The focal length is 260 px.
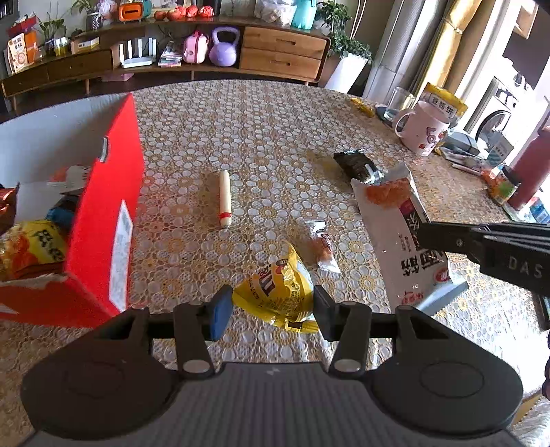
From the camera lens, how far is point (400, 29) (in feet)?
3.564

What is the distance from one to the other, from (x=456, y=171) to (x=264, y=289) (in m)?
0.560

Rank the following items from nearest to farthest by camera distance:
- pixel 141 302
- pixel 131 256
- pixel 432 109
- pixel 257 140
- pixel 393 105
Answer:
pixel 141 302 < pixel 131 256 < pixel 257 140 < pixel 432 109 < pixel 393 105

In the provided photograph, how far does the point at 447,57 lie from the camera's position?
3.405 ft

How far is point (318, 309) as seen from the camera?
12.4 cm

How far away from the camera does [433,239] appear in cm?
15.3

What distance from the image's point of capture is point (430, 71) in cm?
114.4

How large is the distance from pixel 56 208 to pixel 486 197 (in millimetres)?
754

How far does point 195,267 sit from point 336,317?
16.1 centimetres

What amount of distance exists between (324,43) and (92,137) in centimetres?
150.7

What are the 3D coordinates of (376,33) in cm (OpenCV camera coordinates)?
(70.7, -132.6, 125.9)

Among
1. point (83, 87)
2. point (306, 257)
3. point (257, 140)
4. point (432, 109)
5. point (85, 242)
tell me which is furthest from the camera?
point (83, 87)

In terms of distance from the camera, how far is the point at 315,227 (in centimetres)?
27.3

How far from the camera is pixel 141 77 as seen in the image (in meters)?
1.448

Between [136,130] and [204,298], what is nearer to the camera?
[204,298]

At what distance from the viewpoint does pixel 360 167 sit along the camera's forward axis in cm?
32.7

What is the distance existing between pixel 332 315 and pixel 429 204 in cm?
35.1

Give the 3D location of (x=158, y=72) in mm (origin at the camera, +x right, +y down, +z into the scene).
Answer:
(-837, -1159, 1507)

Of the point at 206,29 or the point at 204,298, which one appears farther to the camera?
the point at 206,29

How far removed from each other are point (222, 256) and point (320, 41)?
153.6 centimetres

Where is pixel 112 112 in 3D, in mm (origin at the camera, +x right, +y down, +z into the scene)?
(-172, -126, 219)

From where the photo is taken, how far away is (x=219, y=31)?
46.65 inches

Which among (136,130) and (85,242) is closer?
(85,242)
